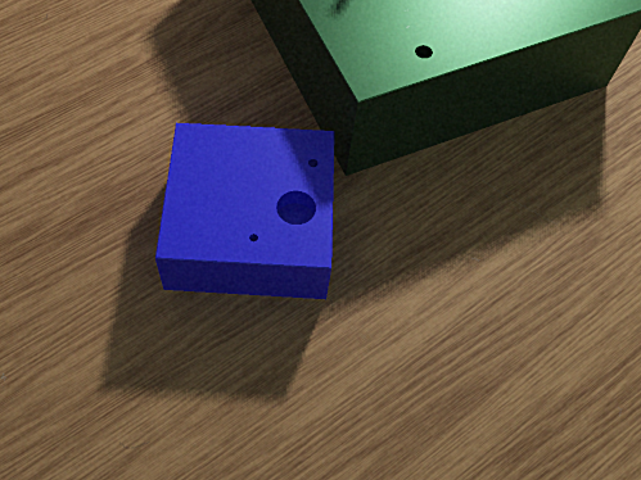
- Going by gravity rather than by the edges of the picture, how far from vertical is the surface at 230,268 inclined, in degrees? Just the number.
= 1
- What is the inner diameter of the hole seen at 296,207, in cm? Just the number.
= 1.9
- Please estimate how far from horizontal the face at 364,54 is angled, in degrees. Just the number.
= 0
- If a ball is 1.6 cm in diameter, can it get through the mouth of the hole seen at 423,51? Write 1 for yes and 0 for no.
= 0
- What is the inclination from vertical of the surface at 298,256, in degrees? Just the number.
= 90
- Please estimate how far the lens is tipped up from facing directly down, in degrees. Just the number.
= 28
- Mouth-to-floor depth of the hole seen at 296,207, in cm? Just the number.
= 1.2
